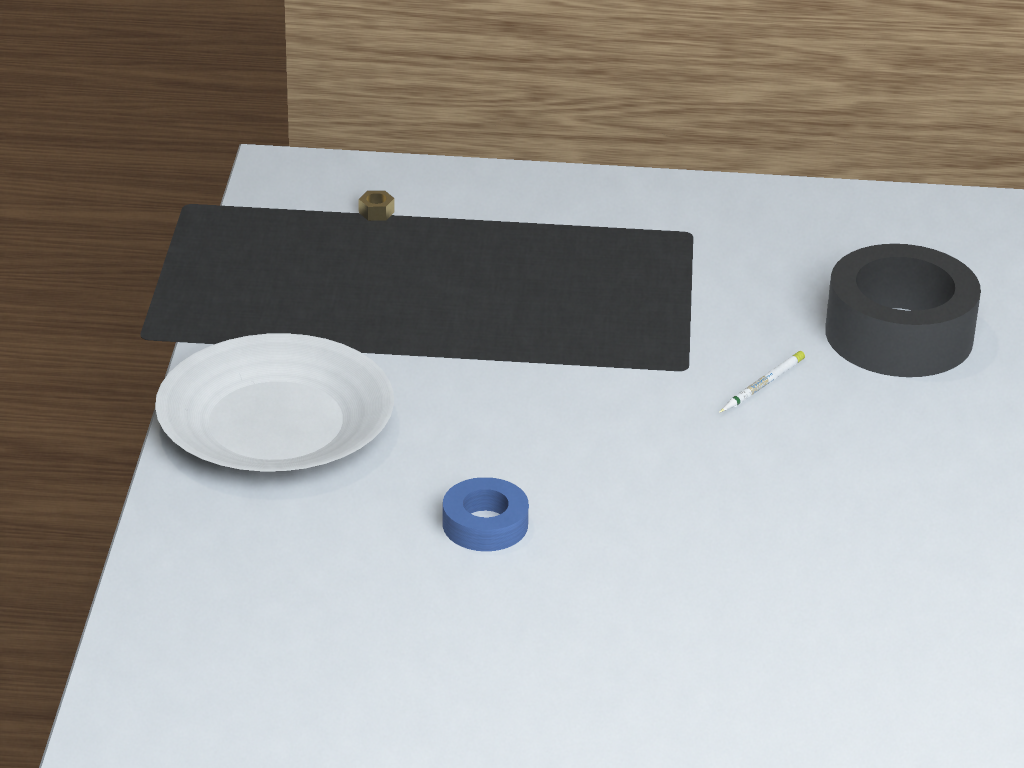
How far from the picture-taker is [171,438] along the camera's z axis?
1.924 meters

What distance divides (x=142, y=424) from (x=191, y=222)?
1.217 metres

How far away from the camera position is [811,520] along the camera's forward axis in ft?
6.226

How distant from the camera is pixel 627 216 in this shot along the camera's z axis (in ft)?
7.310

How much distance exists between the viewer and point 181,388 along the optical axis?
6.512 ft

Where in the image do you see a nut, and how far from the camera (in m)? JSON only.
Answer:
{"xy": [376, 205], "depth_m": 2.206}

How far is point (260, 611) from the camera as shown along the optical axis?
180.4cm

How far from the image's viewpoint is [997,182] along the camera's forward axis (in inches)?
104.36

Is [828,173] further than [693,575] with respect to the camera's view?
Yes

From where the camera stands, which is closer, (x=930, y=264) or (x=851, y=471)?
(x=851, y=471)

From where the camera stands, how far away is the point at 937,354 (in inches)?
80.23

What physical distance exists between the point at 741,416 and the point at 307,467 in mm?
332

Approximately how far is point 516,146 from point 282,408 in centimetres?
74.8

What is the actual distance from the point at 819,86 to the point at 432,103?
37.9 cm

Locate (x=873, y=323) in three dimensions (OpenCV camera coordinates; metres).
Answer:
(0.273, -0.046, 2.027)

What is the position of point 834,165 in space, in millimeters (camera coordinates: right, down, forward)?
(318, -216, 2654)

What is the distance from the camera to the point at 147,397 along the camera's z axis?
343.8 cm

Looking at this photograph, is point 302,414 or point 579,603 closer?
point 579,603
